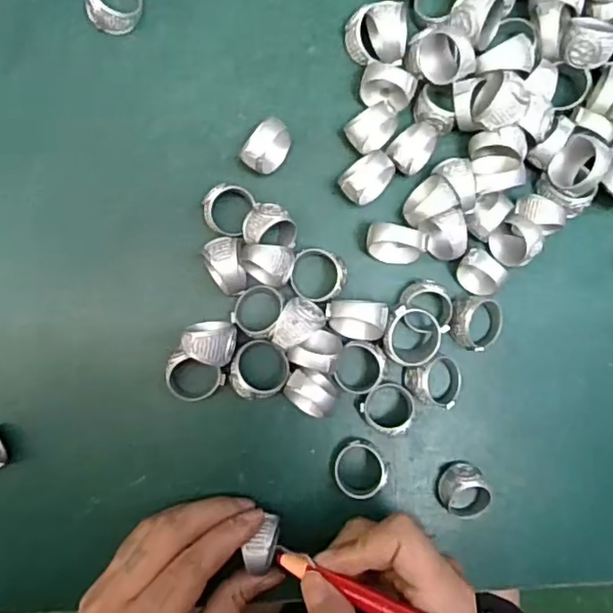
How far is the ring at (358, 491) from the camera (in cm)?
27.8
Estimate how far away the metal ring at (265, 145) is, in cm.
27.9
